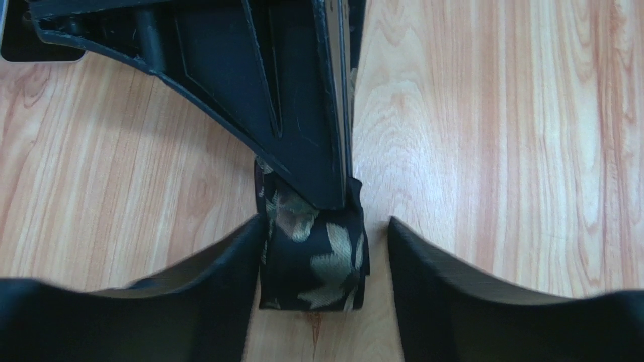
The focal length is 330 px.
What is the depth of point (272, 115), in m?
0.110
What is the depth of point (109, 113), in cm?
16.5
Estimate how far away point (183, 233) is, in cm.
15.4
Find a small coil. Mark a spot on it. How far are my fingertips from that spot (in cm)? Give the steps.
Where the fingertips would meet: at (324, 226), depth ~ 14.9 cm
Small coil: at (314, 260), depth ~ 11.9 cm
Forward = object depth - fingertip depth = 11.9 - 14.9 = -3.0 cm
Right of the fingertips ~ -0.4 cm
Down from the fingertips ~ 0.9 cm
Distance = sqrt(forward**2 + right**2 + down**2) = sqrt((-3.0)**2 + (-0.4)**2 + 0.9**2) = 3.2 cm
